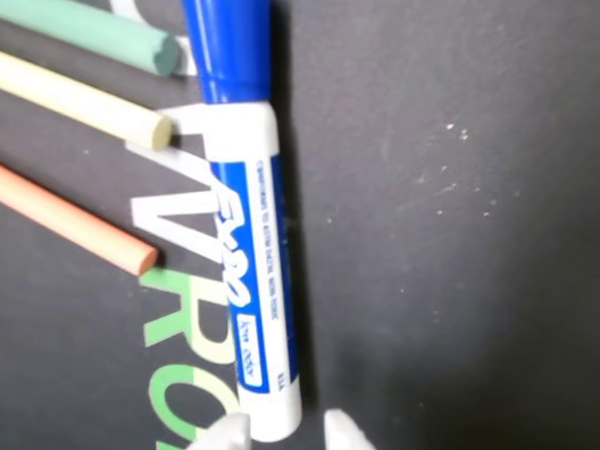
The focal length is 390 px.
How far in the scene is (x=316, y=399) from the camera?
0.411 ft

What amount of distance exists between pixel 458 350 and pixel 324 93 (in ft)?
0.25

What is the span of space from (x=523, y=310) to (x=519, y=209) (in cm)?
2.6

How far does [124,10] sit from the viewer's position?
0.10 meters

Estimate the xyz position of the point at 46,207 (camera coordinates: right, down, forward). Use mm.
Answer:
(-76, -5, 119)

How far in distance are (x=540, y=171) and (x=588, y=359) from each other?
0.165 feet

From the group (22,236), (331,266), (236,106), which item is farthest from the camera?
(22,236)

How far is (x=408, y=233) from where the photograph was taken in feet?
0.32

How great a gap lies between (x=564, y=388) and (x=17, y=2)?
16.8cm

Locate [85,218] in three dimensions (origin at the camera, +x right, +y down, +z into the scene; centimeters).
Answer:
(-6.4, -0.2, 11.9)

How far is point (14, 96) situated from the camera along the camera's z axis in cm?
11.8

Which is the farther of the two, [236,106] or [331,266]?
[331,266]

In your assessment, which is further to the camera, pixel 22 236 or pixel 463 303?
pixel 22 236

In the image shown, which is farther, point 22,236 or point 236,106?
point 22,236

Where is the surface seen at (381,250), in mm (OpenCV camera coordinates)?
(21, 7, 102)

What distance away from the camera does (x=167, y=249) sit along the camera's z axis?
4.78 inches

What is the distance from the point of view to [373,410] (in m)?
0.12

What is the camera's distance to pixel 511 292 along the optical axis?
96mm

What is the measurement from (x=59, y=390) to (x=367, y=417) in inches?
5.09

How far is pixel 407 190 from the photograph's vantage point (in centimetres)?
9.5

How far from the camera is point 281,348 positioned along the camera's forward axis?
10.2 centimetres

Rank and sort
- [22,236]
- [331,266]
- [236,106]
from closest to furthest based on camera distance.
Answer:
1. [236,106]
2. [331,266]
3. [22,236]
